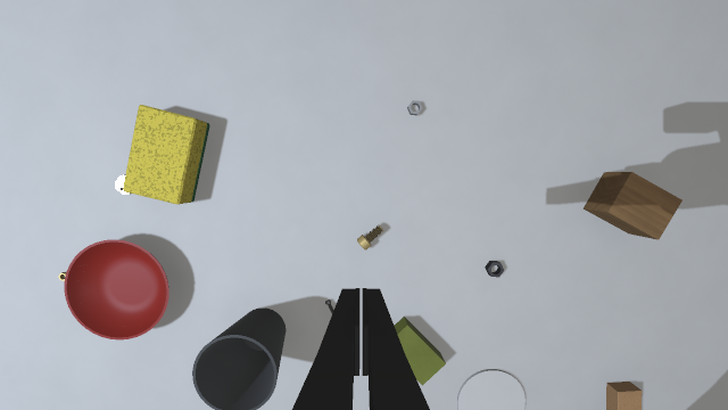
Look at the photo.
vertical gripper-frame offset to the block near 419,351? Use cm. Number only. Count down as positive.
16.4

The gripper tips — how far from the sponge near 165,155? Use cm. Number only.
34.2

What forward advance puts the fingertips level with the bowl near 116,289? Use cm. Number only.
27.3

How much more must the gripper move forward for its fingers to be level with the bolt near 370,237? Use cm. Number only.
26.7

Is the nut near 414,103 or the coaster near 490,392 nearer my end effector?
nut

